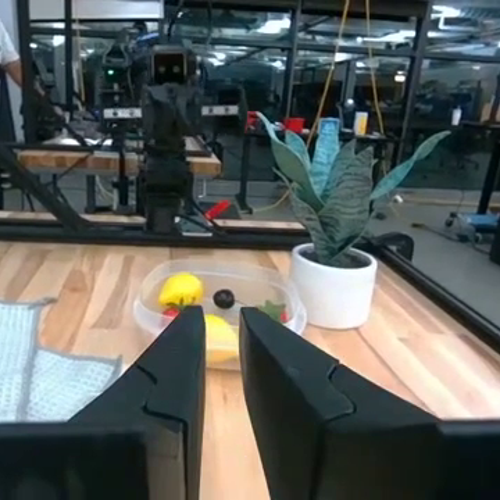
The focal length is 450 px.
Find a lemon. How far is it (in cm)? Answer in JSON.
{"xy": [181, 289], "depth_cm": 48.7}
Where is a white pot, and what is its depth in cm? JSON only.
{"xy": [334, 295], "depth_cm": 50.0}
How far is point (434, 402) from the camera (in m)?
0.389
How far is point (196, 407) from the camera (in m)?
0.064
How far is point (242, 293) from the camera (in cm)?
53.5
